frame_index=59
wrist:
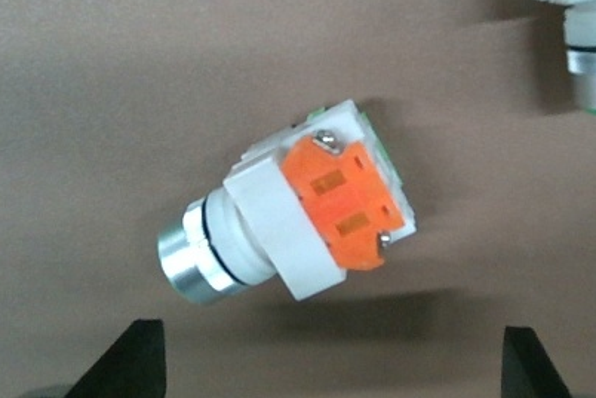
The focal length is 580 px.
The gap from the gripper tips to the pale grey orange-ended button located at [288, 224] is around 5.0cm.
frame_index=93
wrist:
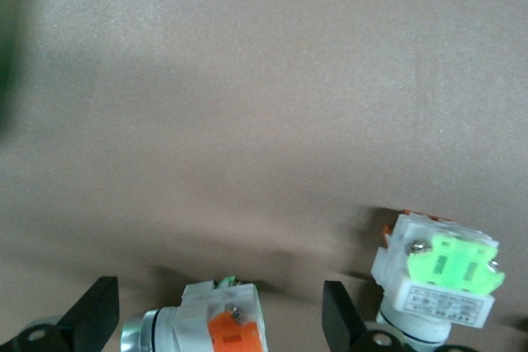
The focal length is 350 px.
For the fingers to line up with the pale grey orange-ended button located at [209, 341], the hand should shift 0.4cm to the left.
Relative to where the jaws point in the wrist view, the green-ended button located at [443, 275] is 2.4cm up.
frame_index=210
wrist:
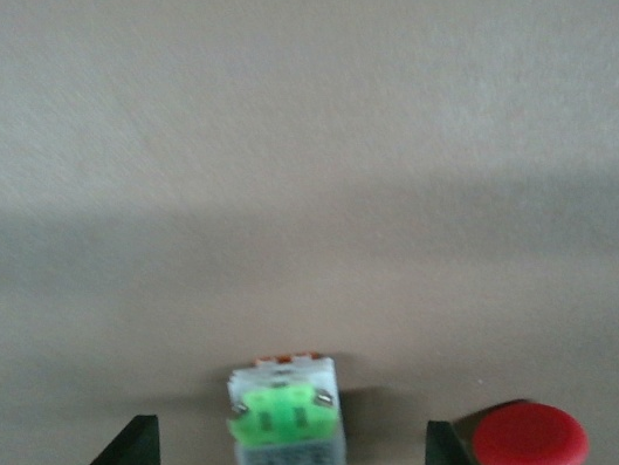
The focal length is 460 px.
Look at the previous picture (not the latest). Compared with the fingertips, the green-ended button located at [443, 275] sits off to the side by 8.7cm to the right.
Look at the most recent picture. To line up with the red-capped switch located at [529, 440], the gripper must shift right.
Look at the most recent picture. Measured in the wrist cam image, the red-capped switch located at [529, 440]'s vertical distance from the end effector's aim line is 0.4cm up.
